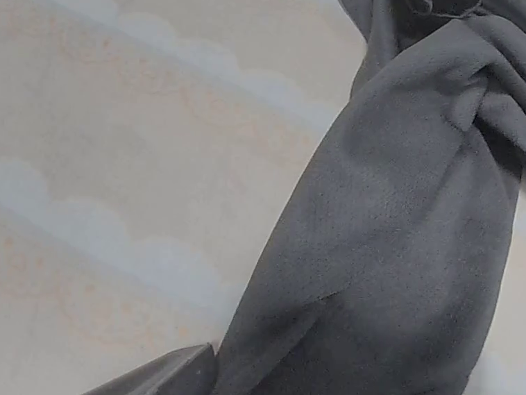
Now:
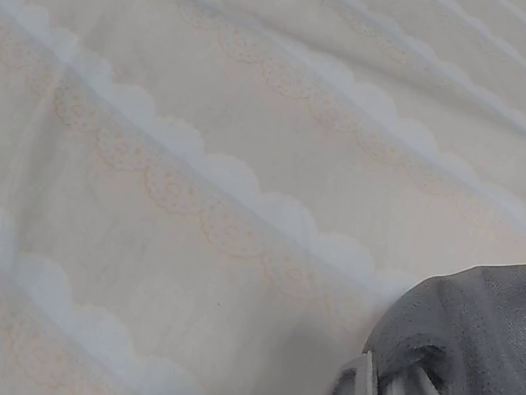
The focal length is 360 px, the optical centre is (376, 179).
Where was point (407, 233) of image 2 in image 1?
out of view
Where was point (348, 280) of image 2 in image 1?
[87, 20]
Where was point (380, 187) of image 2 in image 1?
out of view
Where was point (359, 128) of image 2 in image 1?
out of view
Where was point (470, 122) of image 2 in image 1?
out of view
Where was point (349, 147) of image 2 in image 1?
out of view
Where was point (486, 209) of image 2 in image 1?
out of view
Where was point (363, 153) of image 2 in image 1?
out of view
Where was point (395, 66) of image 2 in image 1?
out of view
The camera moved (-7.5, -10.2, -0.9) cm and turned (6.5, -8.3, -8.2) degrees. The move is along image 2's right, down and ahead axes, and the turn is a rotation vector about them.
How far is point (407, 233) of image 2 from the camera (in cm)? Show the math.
In image 1: out of view, so can't triangulate
Estimated depth ≈ 16.0 cm
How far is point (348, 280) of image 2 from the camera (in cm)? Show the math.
In image 1: (87, 20)
Lens distortion: too large to triangulate
Estimated depth ≈ 14.0 cm
